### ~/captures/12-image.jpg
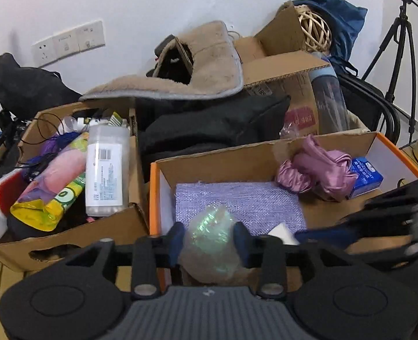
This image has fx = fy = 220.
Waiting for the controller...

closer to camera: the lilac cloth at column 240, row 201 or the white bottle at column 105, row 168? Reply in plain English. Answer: The closer one is the white bottle.
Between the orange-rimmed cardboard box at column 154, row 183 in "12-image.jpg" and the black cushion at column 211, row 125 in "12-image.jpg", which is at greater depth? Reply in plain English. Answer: The black cushion is the farther one.
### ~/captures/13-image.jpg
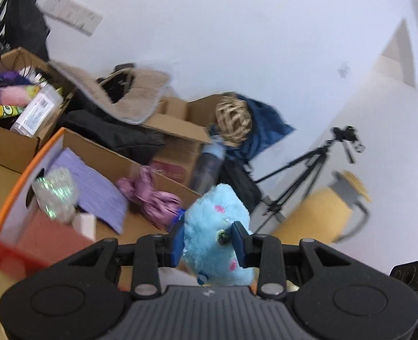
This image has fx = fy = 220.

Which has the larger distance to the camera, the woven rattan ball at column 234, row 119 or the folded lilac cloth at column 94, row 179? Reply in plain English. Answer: The woven rattan ball is more distant.
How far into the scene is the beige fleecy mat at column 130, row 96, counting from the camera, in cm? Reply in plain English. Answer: Maybe 48.0 cm.
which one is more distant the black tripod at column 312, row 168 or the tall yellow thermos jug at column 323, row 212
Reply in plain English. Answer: The black tripod, by depth.
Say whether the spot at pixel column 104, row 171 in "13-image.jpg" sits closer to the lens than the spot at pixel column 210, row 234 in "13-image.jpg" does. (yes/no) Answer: No.
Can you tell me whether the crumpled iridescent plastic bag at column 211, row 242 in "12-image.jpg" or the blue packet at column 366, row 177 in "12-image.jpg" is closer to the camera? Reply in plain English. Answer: The crumpled iridescent plastic bag is closer.
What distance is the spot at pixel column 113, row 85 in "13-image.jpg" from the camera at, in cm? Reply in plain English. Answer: The spot at pixel column 113, row 85 in "13-image.jpg" sits about 55.6 cm away.
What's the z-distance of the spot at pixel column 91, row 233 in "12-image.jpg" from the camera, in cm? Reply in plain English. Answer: That's 17.2 cm.
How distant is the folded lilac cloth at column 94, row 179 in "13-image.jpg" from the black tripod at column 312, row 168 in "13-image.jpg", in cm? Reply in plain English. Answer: Close to 98.4 cm.
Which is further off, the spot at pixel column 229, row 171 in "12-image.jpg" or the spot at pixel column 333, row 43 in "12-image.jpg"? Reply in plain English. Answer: The spot at pixel column 333, row 43 in "12-image.jpg" lies farther out.
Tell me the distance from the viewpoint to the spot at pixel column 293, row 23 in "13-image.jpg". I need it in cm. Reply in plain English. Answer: 80.4 cm.
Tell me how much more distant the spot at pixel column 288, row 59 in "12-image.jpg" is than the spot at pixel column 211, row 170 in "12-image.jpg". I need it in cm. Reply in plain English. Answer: Roughly 10.2 cm.
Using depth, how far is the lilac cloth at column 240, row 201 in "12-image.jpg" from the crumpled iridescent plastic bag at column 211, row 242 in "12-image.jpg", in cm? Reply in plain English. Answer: The distance is about 7.6 cm.
